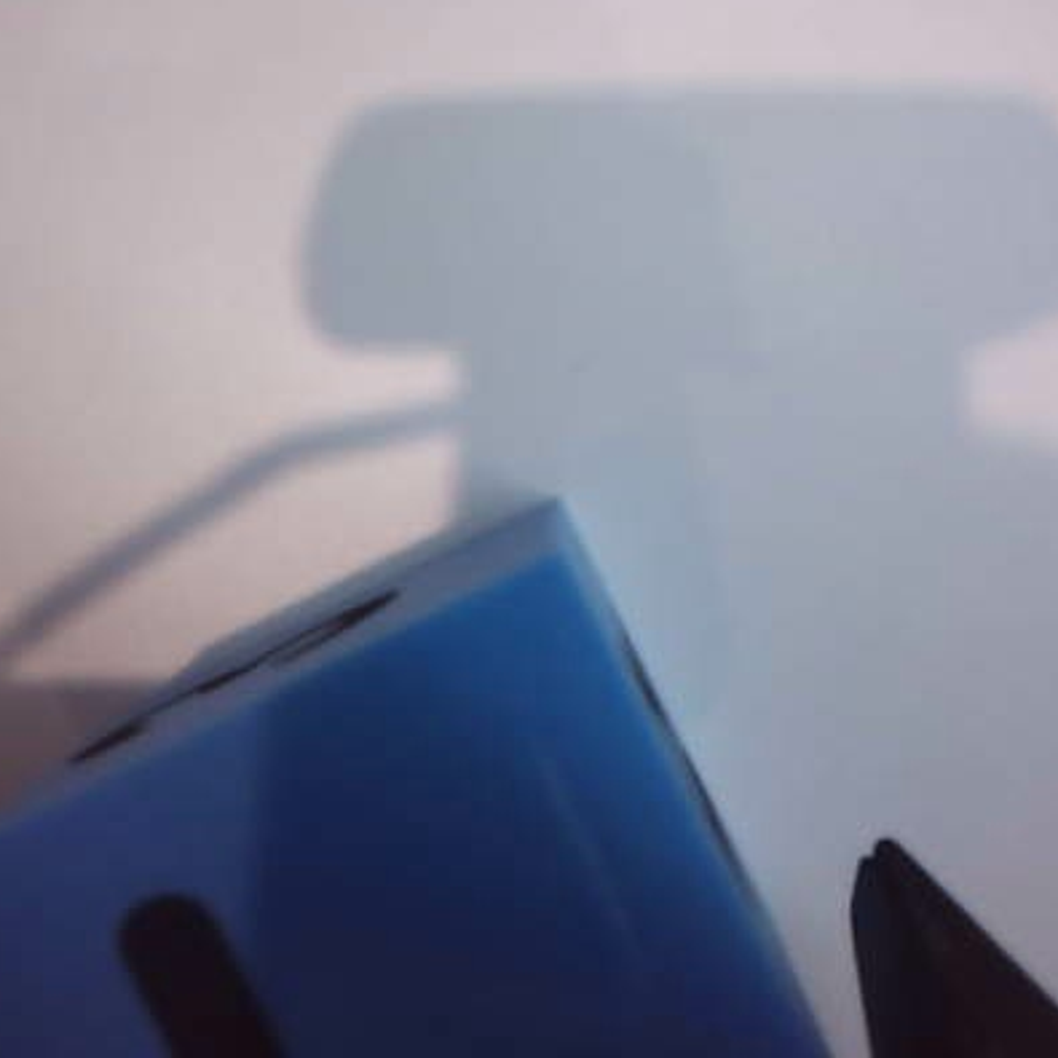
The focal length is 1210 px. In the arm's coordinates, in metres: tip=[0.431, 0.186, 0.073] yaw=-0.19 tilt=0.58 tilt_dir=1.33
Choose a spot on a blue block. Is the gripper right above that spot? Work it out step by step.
Blue block: at (411, 823)
Going straight down, the gripper lands at: (415, 885)
Error right in the image: about 0.000 m
Error up in the image: about 0.009 m
Image right, in the arm's axes = (cos(yaw), sin(yaw)) = (cos(-0.19), sin(-0.19)) = (0.982, -0.189)
Image up, in the arm's axes = (-sin(yaw), cos(yaw)) = (0.189, 0.982)
Move = error right * image right + error up * image up = 0.000 * (0.982, -0.189) + 0.009 * (0.189, 0.982) = (0.002, 0.009) m
Goal = tip + move = (0.431, 0.186) + (0.002, 0.009) = (0.433, 0.195) m
Distance to move = sqrt(0.002^2 + 0.009^2) = 0.009 m
Lined up (within 0.02 m)? 0.009 < 0.02, so yes
